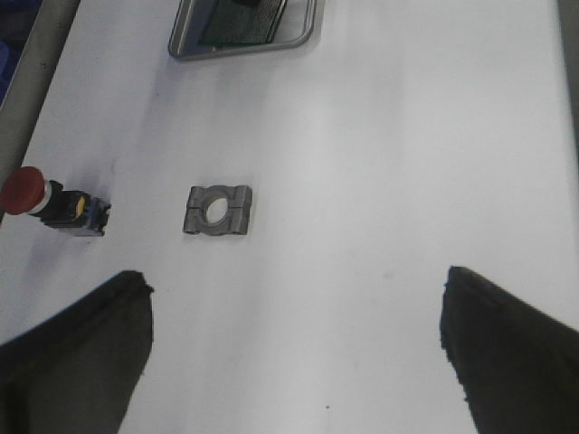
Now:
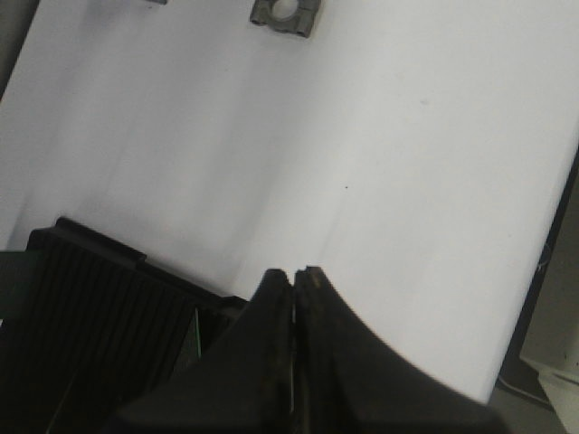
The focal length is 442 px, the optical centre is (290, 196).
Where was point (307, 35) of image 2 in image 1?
[244, 232]
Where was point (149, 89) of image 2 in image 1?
hidden
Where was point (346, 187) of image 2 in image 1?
[327, 406]
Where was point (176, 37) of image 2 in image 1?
[115, 267]
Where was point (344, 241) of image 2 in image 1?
out of view
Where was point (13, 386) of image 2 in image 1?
out of view
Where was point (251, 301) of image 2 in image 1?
on the gripper
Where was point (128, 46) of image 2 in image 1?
[69, 289]
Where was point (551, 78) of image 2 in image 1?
[523, 213]
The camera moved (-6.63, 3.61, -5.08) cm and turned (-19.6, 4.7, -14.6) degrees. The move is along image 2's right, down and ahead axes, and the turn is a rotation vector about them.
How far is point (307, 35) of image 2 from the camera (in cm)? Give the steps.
Match in image 1: (244, 232)
Lens distortion: small
Without the rotation = (244, 232) rotated by (19.6, -4.7, 14.6) degrees = (217, 61)
Disparity in x = 217 - 307 = -90 px
Pixels from centre = 217 - 290 = -73 px
Depth = (focal length * move right - pixels from centre * move ahead) / disparity = (442 * (-6.63) - (-73) * (-5.08)) / (-90) = (-2930.46 - 370.84) / (-90) = -3301.3 / (-90) = 36.7 cm
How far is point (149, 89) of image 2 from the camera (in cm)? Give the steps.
Match in image 1: hidden, so can't triangulate
Depth ~ 39.7 cm
